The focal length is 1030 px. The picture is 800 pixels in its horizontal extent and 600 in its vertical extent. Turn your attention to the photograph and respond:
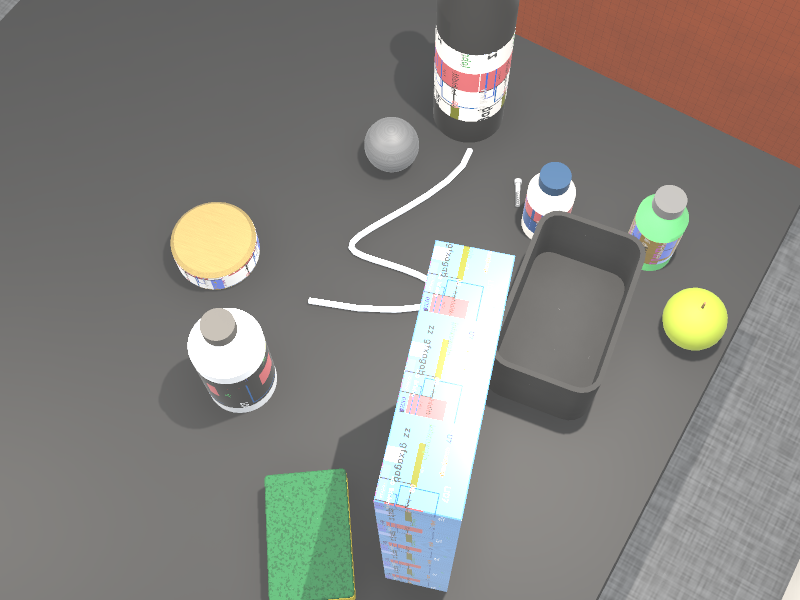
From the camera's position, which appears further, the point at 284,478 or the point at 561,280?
the point at 561,280

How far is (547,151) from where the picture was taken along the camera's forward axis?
1.092 meters

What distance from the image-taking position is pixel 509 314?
37.80 inches

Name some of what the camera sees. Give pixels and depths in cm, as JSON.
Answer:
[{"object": "box", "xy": [440, 413], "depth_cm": 65.8}]

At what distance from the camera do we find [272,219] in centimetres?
106.2

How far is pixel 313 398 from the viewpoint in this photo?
3.226 feet

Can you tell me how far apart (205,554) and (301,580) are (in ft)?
0.324

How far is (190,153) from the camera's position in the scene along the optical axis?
1096 mm

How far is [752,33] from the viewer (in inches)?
48.24

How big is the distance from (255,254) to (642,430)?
1.353 ft

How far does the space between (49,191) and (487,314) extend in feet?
1.946

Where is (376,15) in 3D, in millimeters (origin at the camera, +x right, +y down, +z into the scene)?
(-27, -323, 1167)

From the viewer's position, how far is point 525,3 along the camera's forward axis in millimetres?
1405

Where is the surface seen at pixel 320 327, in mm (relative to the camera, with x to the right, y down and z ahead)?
(-78, 27, 1013)

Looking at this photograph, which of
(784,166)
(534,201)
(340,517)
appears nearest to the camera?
(340,517)

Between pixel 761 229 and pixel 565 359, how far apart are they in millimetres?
253

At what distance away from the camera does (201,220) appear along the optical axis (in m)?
1.023

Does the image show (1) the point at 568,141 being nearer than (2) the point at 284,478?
No
